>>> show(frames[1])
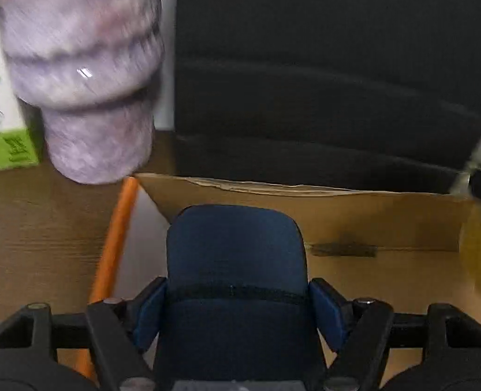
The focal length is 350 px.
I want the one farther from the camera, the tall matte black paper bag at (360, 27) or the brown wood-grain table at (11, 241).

The brown wood-grain table

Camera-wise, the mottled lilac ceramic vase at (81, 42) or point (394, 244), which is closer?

The mottled lilac ceramic vase at (81, 42)

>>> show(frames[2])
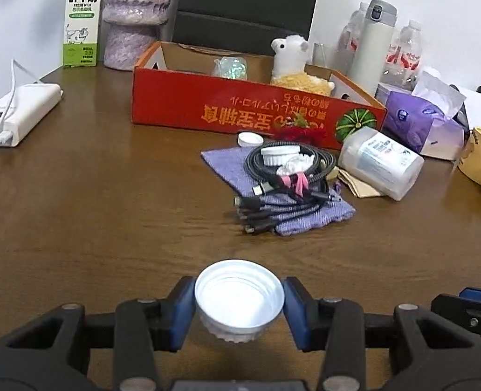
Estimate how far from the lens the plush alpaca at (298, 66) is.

21.2 inches

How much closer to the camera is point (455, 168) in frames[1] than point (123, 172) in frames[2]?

1.8 inches

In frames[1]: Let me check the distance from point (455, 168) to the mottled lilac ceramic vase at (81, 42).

12.2 inches

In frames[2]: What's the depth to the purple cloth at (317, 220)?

11.3 inches

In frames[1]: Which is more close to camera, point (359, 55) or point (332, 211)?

Point (359, 55)

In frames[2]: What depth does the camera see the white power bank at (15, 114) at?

12.4 inches

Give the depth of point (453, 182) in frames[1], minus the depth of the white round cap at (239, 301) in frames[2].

5.7 inches

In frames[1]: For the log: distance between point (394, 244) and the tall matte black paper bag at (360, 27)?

6.9 inches

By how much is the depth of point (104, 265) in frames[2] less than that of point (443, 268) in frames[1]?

2.0 inches

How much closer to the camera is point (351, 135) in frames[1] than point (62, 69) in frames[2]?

12.6 inches

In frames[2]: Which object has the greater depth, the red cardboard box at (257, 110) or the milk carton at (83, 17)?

The milk carton

